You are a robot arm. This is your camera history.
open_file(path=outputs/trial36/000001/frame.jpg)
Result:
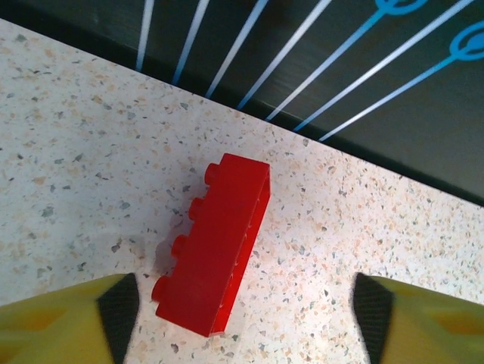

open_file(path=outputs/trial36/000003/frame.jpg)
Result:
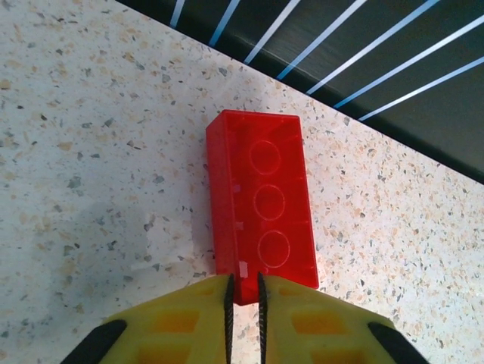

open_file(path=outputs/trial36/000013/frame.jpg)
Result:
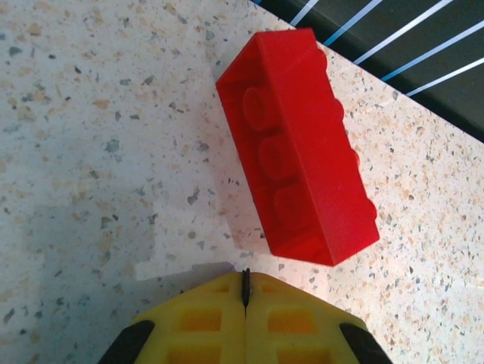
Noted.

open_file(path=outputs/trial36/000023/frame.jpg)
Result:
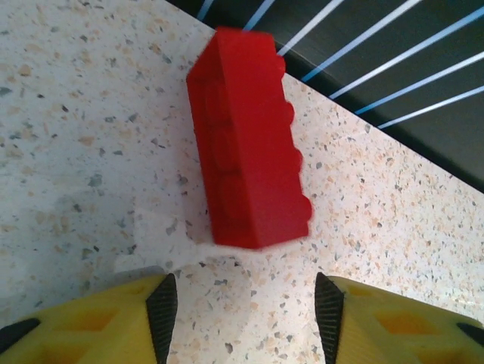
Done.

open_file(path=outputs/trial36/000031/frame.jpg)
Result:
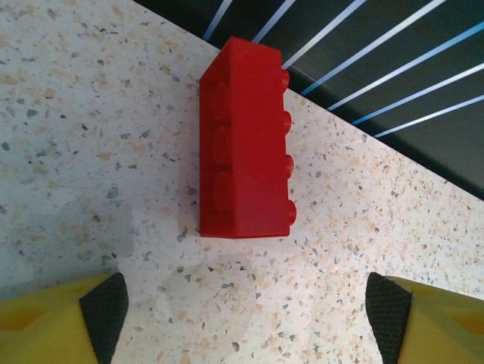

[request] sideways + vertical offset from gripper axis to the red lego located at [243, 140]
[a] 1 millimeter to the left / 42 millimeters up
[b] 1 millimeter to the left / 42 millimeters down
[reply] [a]
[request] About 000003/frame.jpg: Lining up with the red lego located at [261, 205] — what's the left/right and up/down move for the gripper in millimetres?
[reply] 6 millimeters to the right / 12 millimeters up
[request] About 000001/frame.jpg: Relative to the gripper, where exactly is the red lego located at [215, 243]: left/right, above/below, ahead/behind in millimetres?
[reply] 10 millimeters to the left / 8 millimeters up / 13 millimeters forward
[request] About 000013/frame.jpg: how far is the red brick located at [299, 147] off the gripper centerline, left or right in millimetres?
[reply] 14 millimeters to the right
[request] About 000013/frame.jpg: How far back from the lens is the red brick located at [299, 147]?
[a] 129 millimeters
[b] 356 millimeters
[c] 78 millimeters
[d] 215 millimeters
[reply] [c]
